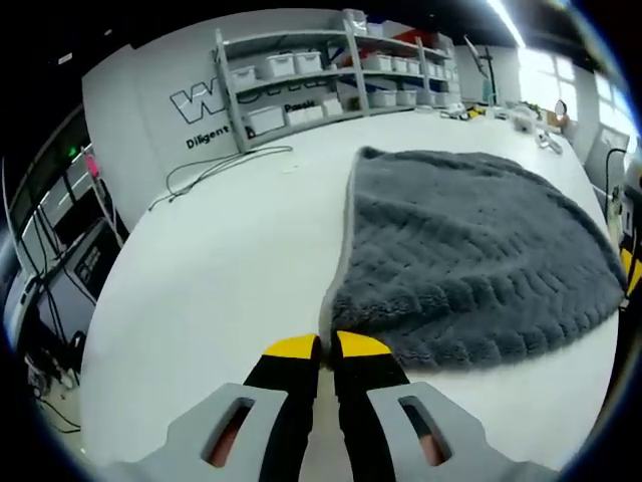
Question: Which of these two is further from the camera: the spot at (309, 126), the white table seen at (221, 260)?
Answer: The spot at (309, 126).

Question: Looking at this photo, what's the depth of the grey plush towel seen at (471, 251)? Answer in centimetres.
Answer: About 12.3 centimetres.

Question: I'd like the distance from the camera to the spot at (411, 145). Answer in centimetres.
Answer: About 45.2 centimetres.

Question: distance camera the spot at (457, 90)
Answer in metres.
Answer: About 3.205 metres.

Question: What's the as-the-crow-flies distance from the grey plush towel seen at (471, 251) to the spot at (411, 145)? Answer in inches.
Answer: About 16.5 inches.

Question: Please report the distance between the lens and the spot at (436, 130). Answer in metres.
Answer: About 0.600 metres.

